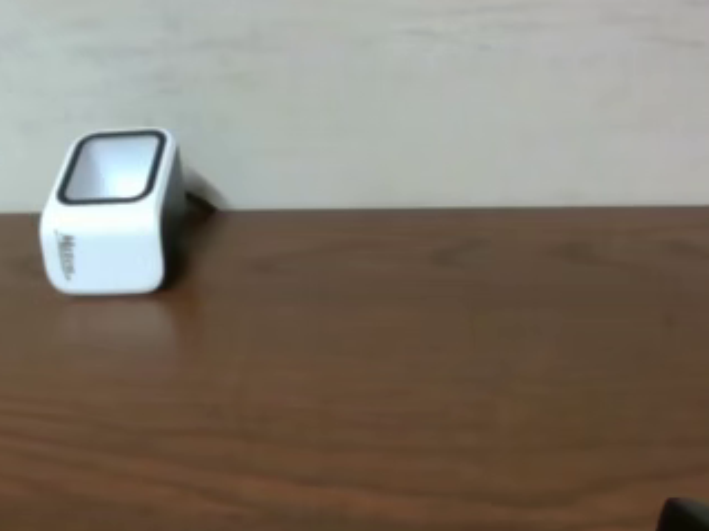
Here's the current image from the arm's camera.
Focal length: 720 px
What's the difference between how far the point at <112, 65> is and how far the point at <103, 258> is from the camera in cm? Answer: 9.3 cm behind.
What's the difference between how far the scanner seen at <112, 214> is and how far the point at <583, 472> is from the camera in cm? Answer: 13.7 cm behind.
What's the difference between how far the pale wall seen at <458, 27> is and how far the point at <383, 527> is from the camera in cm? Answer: 23.1 cm behind.
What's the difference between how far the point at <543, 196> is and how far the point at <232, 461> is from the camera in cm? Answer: 24.4 cm behind.
